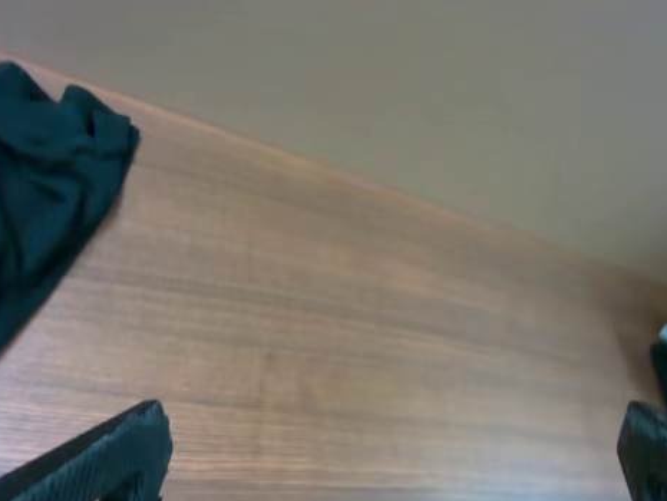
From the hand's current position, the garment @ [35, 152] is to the left.
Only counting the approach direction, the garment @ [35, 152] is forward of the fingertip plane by 27.6cm.
